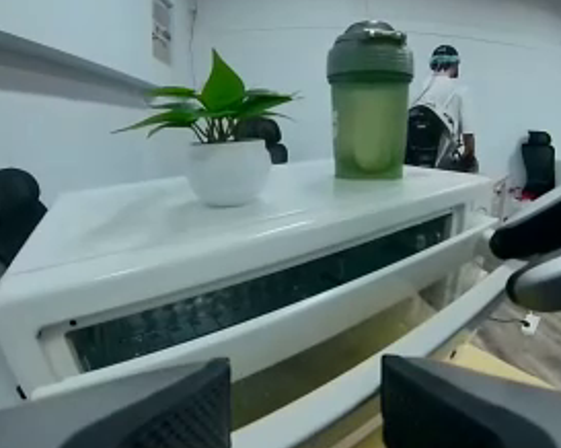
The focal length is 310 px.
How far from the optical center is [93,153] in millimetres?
1569

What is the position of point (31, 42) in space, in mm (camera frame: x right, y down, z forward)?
(-947, -662, 890)

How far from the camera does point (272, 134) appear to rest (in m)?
2.08

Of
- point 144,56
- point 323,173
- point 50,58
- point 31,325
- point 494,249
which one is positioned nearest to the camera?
point 31,325

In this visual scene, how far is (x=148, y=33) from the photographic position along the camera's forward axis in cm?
186.2

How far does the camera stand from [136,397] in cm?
6.8

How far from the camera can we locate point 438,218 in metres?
0.28

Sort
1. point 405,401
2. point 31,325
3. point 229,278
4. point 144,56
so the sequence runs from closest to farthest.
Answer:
point 405,401 < point 31,325 < point 229,278 < point 144,56

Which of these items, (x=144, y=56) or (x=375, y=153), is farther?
(x=144, y=56)

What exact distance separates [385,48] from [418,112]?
5.133ft

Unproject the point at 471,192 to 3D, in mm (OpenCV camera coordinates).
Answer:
(189, -30, 274)

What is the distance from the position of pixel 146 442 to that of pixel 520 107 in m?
4.08

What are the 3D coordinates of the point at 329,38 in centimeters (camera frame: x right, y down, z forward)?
(46.0, -180.6, 268.9)

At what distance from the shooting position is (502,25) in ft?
8.31

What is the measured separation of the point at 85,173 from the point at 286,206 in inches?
65.79

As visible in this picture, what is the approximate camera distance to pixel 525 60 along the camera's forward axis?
2622 mm

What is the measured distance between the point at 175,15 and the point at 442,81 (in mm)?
2227

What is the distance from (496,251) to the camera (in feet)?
0.62

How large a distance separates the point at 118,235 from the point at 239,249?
76mm

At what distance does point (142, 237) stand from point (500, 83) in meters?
3.87

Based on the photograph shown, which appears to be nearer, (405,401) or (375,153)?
(405,401)

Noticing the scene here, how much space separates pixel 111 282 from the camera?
0.13 m

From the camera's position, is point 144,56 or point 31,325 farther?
point 144,56
